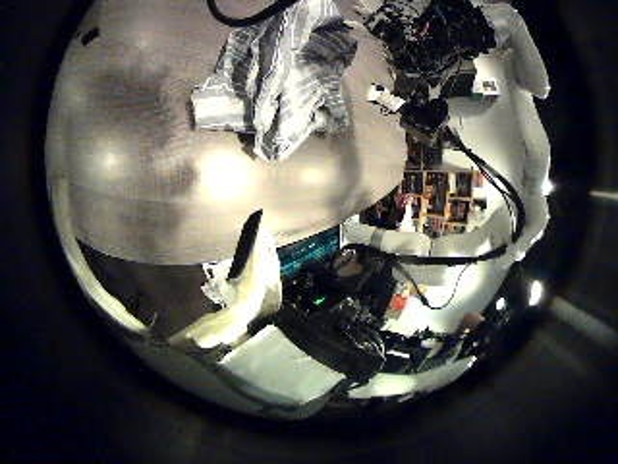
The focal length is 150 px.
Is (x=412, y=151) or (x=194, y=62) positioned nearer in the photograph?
(x=194, y=62)

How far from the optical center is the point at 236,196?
0.211 m

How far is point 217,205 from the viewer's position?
7.44 inches

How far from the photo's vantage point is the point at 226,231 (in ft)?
0.642

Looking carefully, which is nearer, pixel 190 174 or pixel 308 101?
pixel 190 174

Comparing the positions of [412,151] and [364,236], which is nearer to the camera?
[364,236]

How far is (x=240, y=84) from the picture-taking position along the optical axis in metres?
0.168

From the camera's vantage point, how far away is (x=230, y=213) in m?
0.202

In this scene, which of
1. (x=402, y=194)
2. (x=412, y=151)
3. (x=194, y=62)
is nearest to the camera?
(x=194, y=62)

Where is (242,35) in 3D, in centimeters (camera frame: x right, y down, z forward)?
(-11.1, -19.5, 17.7)

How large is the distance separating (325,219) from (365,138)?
311 millimetres

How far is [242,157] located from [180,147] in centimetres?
9.4

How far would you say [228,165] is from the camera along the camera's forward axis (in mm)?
204

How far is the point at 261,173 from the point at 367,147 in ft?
1.296

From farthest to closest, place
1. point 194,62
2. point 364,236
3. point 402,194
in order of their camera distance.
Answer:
point 402,194, point 364,236, point 194,62

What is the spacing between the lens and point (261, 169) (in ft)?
0.793

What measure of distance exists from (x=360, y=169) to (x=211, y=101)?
0.438 meters

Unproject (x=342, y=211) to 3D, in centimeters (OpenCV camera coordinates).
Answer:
(9.0, 15.8, 39.9)

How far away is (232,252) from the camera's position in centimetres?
19.7

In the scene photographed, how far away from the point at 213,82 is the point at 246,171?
0.459ft

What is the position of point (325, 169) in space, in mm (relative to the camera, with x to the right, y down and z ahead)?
(34, 31, 350)

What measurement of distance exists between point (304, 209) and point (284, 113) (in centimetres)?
20.9

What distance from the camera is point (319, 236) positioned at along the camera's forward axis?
1.539ft
